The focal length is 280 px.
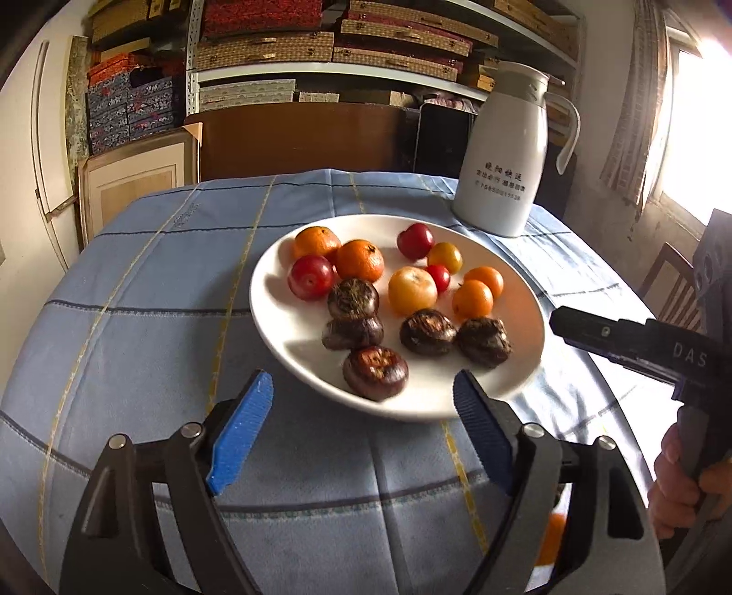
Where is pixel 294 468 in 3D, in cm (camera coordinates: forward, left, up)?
(14.2, 4.0, -9.9)

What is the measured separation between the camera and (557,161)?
0.343 metres

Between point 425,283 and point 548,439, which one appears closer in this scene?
point 548,439

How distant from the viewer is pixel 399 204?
45.7 centimetres

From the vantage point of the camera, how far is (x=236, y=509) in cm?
11.6

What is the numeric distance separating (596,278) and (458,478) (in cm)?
42.3

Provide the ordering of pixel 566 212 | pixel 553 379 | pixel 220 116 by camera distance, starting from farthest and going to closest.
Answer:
pixel 566 212 > pixel 220 116 > pixel 553 379

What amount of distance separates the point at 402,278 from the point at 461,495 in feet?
0.548

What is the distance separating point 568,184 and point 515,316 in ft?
4.845

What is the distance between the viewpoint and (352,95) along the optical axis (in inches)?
37.85

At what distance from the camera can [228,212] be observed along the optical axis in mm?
385

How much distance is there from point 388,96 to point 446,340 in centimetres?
116.1

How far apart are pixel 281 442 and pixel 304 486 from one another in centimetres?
3.2

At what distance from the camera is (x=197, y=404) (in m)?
0.161

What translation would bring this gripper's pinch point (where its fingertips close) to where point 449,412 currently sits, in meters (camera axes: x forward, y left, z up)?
(0.006, -0.047, -0.024)

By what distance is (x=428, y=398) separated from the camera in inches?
6.74

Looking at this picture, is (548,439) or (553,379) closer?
(548,439)

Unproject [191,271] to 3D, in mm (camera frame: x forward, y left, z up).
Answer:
(267, 187, 33)

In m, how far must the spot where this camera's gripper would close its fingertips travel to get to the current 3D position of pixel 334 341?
0.050

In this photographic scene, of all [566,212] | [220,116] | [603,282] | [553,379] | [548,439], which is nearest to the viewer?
[548,439]

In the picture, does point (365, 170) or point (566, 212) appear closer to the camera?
point (365, 170)

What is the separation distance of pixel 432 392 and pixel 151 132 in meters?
1.384

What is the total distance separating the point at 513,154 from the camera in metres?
0.339

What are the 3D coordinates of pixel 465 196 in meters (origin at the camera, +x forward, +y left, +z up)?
(0.427, -0.174, 0.176)

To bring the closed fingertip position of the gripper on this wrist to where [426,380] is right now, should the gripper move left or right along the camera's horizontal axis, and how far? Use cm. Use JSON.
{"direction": "right", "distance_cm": 4.5}

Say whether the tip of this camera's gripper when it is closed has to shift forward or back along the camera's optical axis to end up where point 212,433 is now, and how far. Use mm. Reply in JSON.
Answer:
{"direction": "back", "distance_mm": 60}

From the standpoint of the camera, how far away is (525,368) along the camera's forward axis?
175 millimetres
